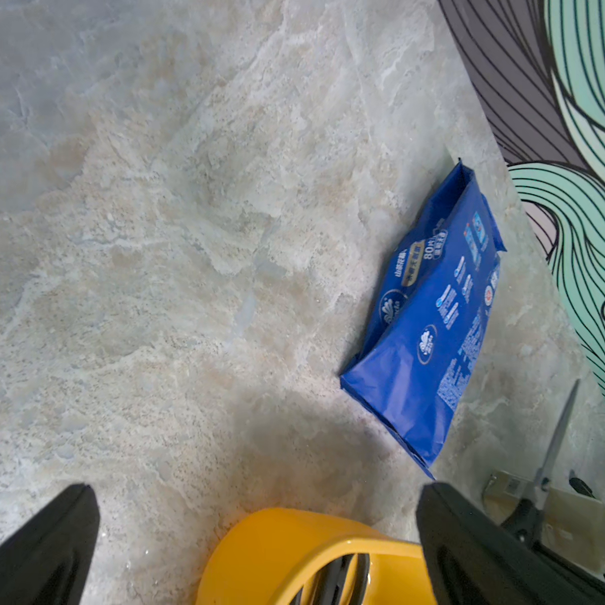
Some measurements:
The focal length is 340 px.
the blue packet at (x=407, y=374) L/R of the gripper = right
